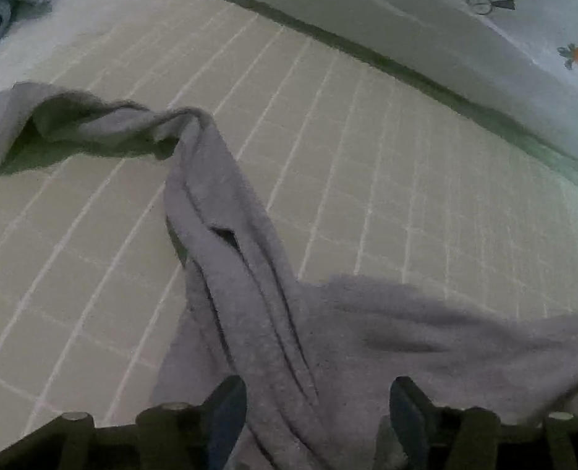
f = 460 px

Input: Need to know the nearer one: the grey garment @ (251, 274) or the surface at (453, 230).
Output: grey garment @ (251, 274)
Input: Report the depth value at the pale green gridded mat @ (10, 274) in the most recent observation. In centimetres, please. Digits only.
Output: 24
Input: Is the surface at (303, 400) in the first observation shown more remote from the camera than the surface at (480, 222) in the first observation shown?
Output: No.
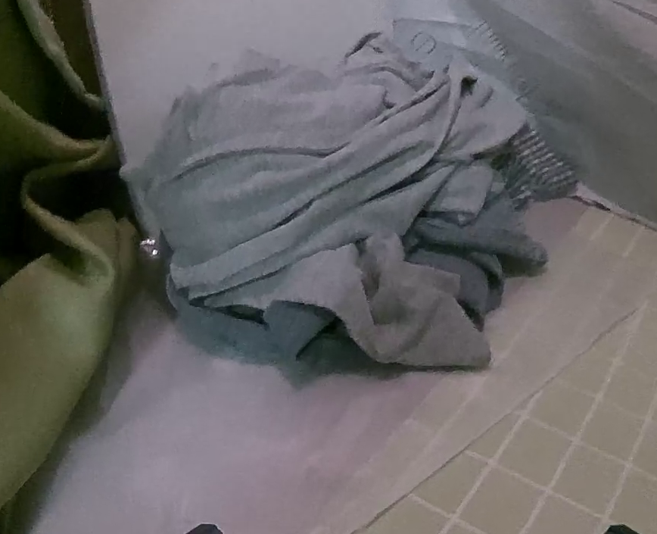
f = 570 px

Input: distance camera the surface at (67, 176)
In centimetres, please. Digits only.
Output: 41
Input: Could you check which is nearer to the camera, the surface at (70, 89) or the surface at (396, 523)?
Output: surface at (396, 523)
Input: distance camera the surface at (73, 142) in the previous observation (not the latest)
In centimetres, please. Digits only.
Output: 32
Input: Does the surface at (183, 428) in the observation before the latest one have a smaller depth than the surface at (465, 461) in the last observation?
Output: Yes.
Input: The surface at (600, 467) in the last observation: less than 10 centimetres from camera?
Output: No.
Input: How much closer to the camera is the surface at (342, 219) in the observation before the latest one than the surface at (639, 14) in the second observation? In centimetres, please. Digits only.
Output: 6
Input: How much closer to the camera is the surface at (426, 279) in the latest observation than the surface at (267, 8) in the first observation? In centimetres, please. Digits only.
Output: 15
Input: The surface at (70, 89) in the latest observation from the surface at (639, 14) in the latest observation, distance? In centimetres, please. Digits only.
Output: 47
